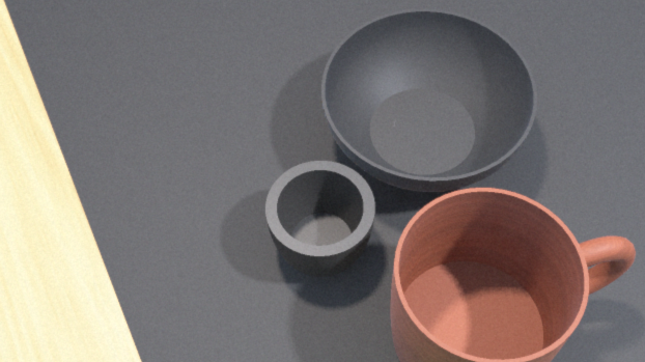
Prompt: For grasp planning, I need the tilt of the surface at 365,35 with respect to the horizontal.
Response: Around 81°.

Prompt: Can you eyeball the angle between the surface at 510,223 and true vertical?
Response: Around 1°.

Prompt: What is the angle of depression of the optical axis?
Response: Around 59°.

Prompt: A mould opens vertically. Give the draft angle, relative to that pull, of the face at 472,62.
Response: Around 39°.

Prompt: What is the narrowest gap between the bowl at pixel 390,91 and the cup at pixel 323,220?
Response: Around 4 mm.

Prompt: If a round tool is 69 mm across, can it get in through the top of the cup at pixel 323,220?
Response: No.

